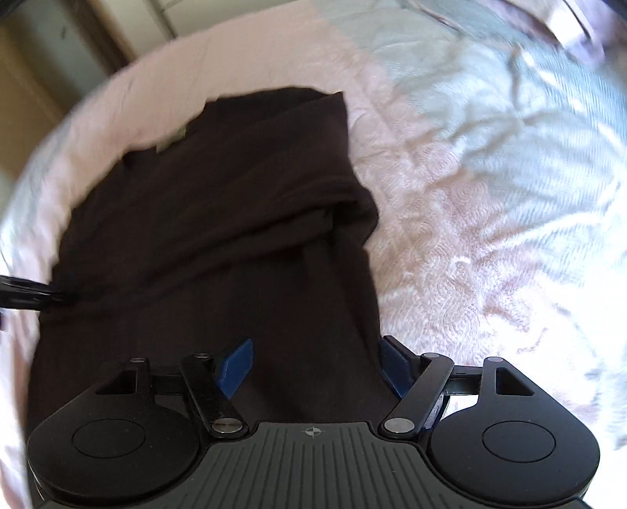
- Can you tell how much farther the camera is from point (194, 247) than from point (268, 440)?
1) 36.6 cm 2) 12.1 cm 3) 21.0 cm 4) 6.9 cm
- 3) 21.0 cm
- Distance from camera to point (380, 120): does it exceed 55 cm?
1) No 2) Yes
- 1) No
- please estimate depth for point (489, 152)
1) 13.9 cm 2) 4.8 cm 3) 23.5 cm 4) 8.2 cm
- 3) 23.5 cm
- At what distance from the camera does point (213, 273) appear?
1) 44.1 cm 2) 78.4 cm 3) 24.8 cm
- 3) 24.8 cm
